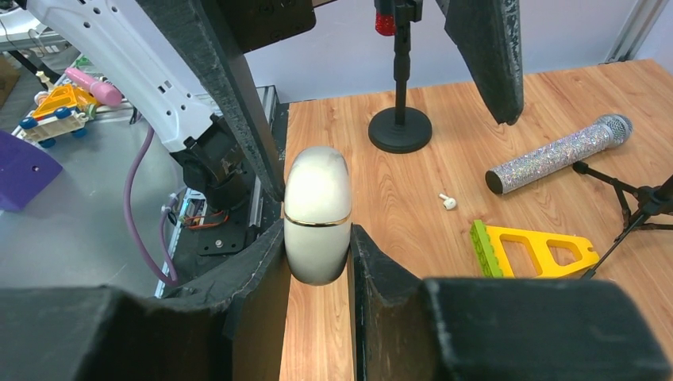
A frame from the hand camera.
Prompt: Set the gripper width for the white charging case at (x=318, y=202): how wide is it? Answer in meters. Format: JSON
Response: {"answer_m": 0.020}

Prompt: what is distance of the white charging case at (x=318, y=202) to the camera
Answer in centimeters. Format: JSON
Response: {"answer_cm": 10.2}

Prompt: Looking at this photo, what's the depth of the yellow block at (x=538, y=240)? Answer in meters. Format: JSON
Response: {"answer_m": 0.425}

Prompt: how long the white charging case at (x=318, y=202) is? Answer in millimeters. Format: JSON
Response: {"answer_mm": 46}

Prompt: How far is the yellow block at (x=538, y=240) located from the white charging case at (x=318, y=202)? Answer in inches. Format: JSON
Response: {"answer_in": 16.6}

